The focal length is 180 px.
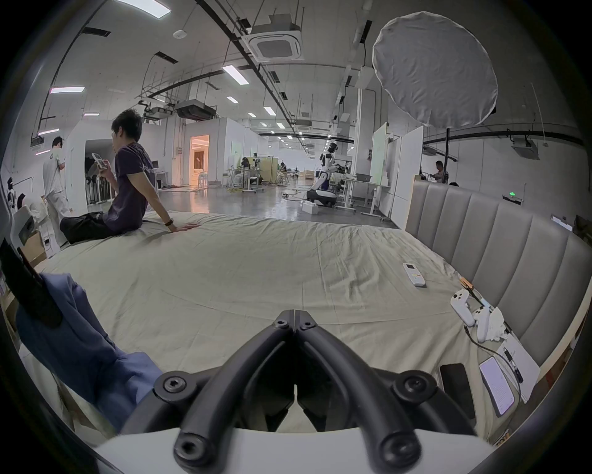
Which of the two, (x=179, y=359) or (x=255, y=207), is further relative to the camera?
(x=255, y=207)

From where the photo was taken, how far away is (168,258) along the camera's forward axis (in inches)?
19.88

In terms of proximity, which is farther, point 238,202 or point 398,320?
point 238,202

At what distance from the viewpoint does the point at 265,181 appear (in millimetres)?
7043

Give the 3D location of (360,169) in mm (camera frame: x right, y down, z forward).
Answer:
(2142, -2237, 5293)

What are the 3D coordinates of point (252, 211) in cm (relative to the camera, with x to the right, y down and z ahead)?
(-85.5, -50.7, 335.5)

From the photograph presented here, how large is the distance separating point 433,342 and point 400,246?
581 mm

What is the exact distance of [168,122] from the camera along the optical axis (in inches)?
199.62

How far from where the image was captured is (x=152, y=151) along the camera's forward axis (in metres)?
5.34

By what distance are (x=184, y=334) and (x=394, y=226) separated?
3.53 m

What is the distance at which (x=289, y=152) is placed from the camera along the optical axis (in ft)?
22.62

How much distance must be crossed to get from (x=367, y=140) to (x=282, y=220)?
18.547 feet

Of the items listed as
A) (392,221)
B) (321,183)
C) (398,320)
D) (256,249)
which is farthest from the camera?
(321,183)

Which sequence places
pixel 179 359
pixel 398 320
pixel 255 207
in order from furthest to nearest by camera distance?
1. pixel 255 207
2. pixel 398 320
3. pixel 179 359

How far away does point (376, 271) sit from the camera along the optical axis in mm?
552

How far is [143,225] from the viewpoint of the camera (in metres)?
0.79

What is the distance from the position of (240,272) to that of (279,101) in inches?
326.70

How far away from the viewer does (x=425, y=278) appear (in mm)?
501

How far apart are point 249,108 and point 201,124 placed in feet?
7.23

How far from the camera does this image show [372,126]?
15.840 feet

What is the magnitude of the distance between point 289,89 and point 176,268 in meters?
8.15

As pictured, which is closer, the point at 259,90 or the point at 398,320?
the point at 398,320

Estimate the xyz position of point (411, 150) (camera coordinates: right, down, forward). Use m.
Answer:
(1.921, -1.440, 2.272)
